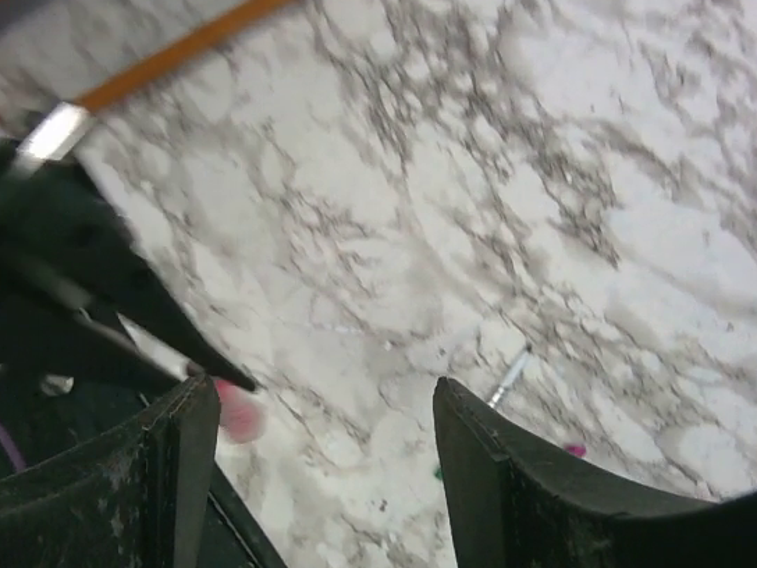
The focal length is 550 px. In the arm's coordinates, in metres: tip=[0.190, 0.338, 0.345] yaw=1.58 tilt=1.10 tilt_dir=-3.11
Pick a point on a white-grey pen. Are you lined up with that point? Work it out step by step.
White-grey pen: pixel (515, 369)
Spot straight below the gripper: (356, 428)
Offset right in the image ~ 0.135 m
Offset up in the image ~ 0.046 m
Image right, in the arm's axes = (cos(yaw), sin(yaw)) = (cos(1.58), sin(1.58)) = (-0.009, 1.000)
Image up, in the arm's axes = (-sin(yaw), cos(yaw)) = (-1.000, -0.009)
Move = offset right * image right + offset up * image up = 0.135 * (-0.009, 1.000) + 0.046 * (-1.000, -0.009) = (-0.047, 0.135) m
Target = tip + move = (0.190, 0.338) + (-0.047, 0.135) = (0.143, 0.473) m
Distance to move = sqrt((-0.047)**2 + 0.135**2) = 0.143 m
Lined up (within 0.02 m)? 0.143 >= 0.02, so no
